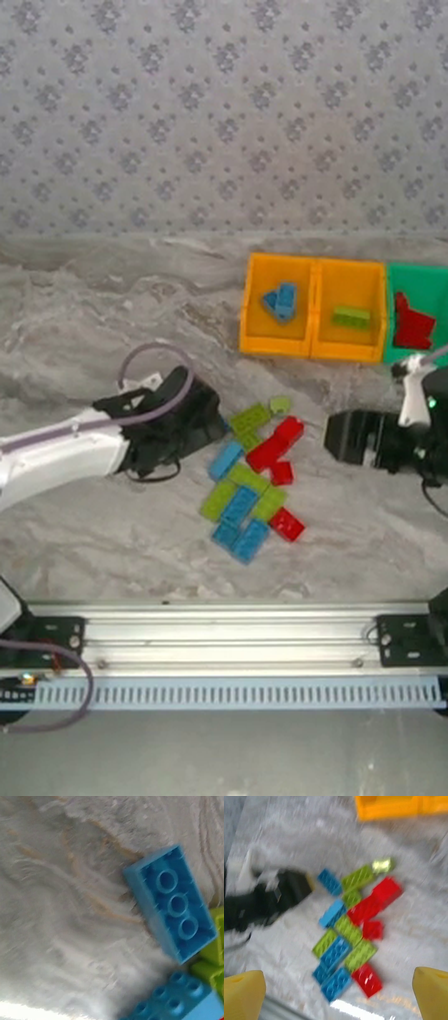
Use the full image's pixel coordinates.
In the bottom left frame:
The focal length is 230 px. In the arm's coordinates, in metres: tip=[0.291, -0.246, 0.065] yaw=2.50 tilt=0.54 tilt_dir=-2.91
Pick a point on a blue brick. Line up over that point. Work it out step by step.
Blue brick: at (173, 905)
Spot straight below the gripper: (78, 950)
Offset right in the picture ≈ 0.053 m
Offset up in the picture ≈ 0.028 m
Picture right, in the arm's axes = (cos(yaw), sin(yaw)) = (cos(2.50), sin(2.50)) = (-0.801, 0.598)
Picture up, in the arm's axes = (-sin(yaw), cos(yaw)) = (-0.598, -0.801)
Move = offset right * picture right + offset up * picture up = 0.053 * (-0.801, 0.598) + 0.028 * (-0.598, -0.801) = (-0.059, 0.009) m
Target = tip + move = (0.291, -0.246) + (-0.059, 0.009) = (0.232, -0.237) m
Length of the move = sqrt((-0.059)^2 + 0.009^2) = 0.060 m
Lined up before the move (within 0.02 m)? 0.060 >= 0.02, so no
